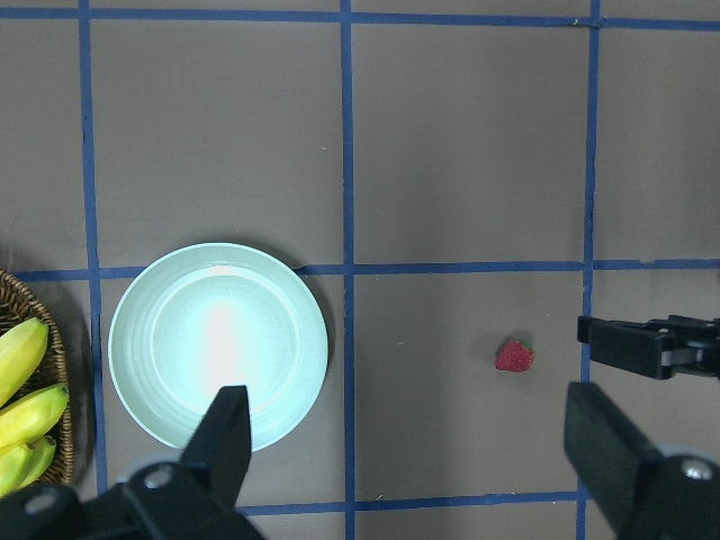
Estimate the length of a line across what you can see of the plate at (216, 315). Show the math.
True span ≈ 19.6 cm
Edges: (109, 341), (326, 350)
Span in pixels = √((326 − 109)² + (350 − 341)²) = 217 px
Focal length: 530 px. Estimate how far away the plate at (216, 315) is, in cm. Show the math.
Distance = focal length × true span ÷ span in pixels = 530 × 19.6 ÷ 217 = 47.9 cm
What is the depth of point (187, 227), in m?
0.495
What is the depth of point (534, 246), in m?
0.519
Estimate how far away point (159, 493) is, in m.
0.092
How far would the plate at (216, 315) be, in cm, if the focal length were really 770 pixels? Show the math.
Distance = focal length × true span ÷ span in pixels = 770 × 19.6 ÷ 217 = 69.5 cm
